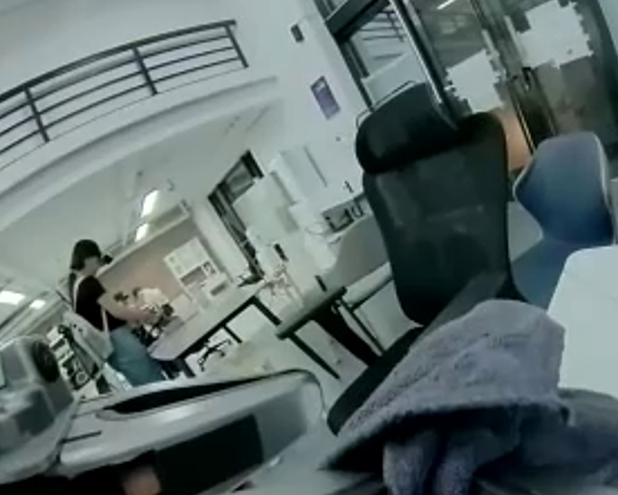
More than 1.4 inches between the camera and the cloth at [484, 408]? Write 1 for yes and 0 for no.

1

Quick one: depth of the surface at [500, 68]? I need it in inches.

101.4 inches

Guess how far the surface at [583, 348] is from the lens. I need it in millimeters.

251 millimeters

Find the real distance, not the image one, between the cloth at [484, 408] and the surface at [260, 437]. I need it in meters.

0.083 meters

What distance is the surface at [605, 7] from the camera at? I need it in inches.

66.3 inches

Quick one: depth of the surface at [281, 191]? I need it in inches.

196.5 inches

